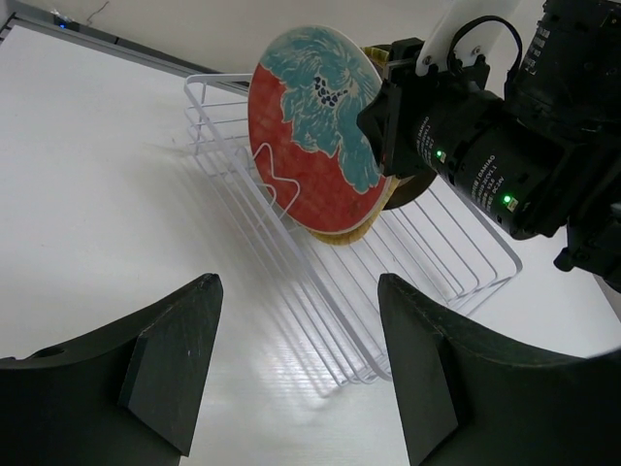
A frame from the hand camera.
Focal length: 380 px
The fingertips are 27.0cm off the work surface.
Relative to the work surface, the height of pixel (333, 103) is 19.3cm.
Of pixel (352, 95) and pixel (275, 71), pixel (275, 71) is lower.
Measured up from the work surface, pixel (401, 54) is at 29.9cm.
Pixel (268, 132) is 10.5cm above the work surface.
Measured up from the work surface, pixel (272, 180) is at 6.6cm.
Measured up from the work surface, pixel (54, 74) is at 0.0cm.
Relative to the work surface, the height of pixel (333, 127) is 17.4cm.
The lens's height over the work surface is 39.0cm.
